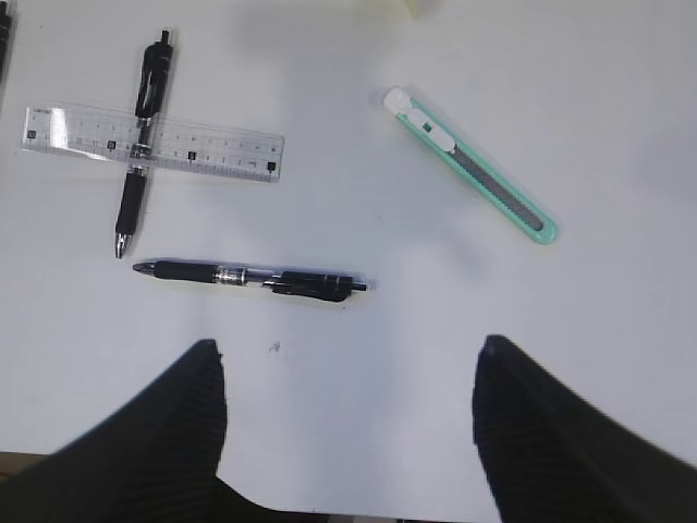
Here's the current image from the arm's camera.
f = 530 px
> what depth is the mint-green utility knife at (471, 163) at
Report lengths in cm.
That's 31.2 centimeters.
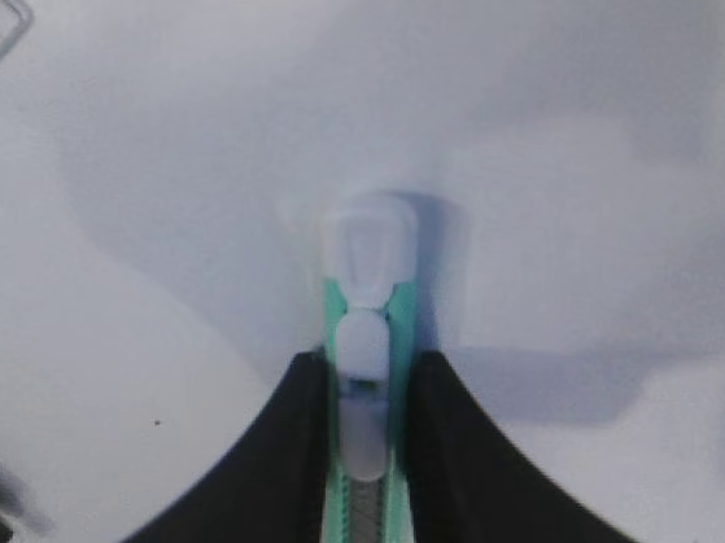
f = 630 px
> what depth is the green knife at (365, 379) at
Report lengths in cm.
That's 10.8 centimeters.
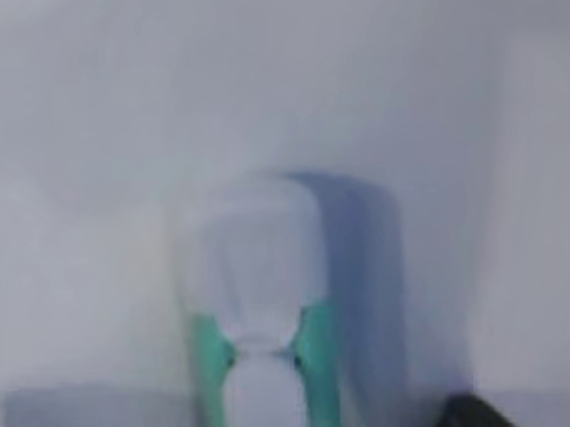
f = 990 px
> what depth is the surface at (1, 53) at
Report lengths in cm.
That's 10.8 centimeters.
